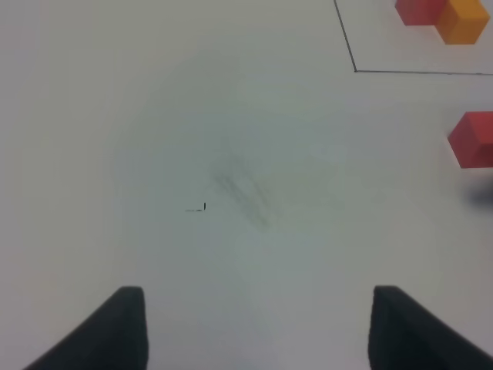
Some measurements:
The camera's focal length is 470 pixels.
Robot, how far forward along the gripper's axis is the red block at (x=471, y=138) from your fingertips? About 34.1 cm.
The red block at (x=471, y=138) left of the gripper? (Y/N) N
